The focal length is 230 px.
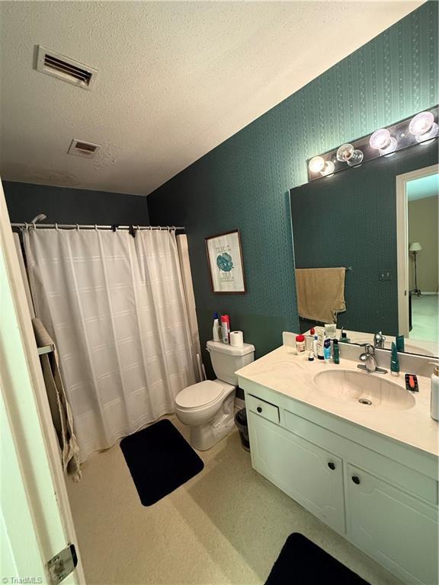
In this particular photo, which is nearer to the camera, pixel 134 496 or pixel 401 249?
pixel 401 249

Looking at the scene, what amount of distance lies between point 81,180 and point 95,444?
2377 mm

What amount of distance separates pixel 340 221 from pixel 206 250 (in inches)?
47.8

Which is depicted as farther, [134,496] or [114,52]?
[134,496]

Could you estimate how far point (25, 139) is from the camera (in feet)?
5.00

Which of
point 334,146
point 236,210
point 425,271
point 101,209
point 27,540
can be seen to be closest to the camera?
point 27,540

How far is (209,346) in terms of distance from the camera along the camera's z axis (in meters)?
2.19

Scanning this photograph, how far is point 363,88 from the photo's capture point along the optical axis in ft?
3.84

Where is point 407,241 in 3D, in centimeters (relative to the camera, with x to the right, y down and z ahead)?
(94, -25, 116)

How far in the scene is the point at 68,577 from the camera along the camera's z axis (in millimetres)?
474

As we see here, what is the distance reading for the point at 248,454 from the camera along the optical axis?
176 cm

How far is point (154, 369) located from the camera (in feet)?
7.55

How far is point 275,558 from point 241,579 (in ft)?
0.60

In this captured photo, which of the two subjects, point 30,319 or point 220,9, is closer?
point 30,319

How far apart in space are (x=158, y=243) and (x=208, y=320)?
36.7 inches

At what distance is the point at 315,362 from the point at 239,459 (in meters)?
0.95

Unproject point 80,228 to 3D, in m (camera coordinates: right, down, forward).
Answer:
(-1.17, -0.53, 1.96)

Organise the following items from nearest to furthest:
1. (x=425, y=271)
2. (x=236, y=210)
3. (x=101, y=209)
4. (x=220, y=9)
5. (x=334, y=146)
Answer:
(x=220, y=9) → (x=425, y=271) → (x=334, y=146) → (x=236, y=210) → (x=101, y=209)

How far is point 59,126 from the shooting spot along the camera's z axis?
57.4 inches

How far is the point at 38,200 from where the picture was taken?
219 cm

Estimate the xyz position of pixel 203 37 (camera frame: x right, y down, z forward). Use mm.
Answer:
(-72, -1120, 1023)

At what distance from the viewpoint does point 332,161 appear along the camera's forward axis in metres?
1.35

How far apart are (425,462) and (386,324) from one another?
67 cm
